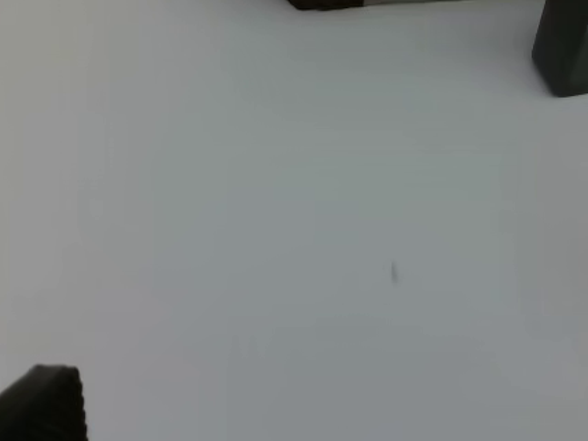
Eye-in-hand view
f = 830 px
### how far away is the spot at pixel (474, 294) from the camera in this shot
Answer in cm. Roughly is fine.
Looks like 43 cm.

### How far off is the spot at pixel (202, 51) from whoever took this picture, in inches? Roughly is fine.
About 21 in from the camera.

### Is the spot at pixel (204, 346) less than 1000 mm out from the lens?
yes

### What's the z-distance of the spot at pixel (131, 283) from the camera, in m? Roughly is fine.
It's 0.44 m away.

